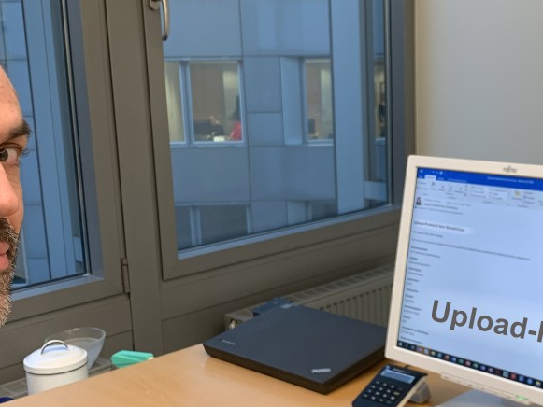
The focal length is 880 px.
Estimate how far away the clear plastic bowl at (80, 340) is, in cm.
206.2
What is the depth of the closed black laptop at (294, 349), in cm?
182.0
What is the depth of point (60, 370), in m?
1.802
